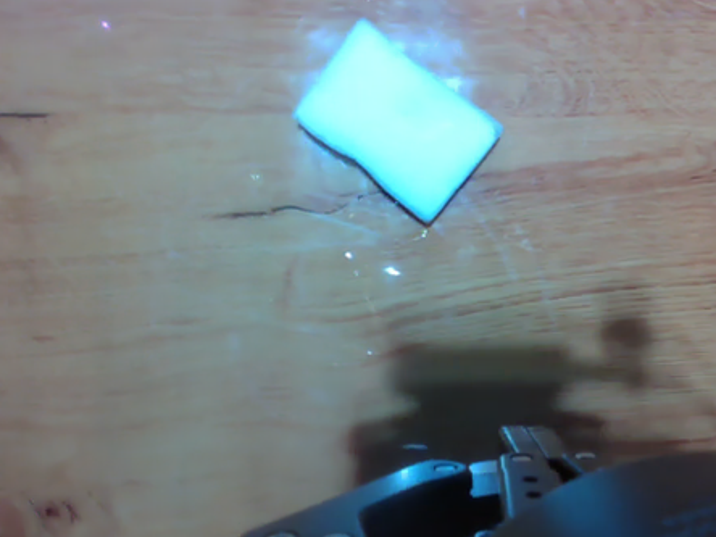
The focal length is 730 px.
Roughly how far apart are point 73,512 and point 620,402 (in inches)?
12.98

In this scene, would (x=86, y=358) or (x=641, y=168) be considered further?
(x=86, y=358)

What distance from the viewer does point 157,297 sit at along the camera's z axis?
1.420 ft

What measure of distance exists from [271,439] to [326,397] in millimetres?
41

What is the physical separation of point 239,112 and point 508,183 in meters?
0.159

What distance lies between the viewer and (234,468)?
1.435ft

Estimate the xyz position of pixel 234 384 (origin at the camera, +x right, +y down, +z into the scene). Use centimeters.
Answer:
(-7.2, 6.8, 43.4)

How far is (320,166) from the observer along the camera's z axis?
0.421 meters

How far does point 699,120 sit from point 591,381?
0.162m

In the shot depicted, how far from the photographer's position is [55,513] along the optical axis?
44.5 centimetres

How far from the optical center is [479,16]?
0.410 metres

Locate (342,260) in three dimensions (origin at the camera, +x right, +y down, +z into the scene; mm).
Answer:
(-9, -5, 425)

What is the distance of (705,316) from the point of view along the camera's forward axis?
415 millimetres

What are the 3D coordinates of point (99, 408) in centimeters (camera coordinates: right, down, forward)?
(-15.1, 8.2, 43.9)

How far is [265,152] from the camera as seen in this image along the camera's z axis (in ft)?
1.387

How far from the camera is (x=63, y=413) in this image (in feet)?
1.447

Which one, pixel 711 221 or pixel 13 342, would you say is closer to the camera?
pixel 711 221

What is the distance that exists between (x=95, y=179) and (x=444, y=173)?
0.655ft

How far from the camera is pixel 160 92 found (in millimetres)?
423
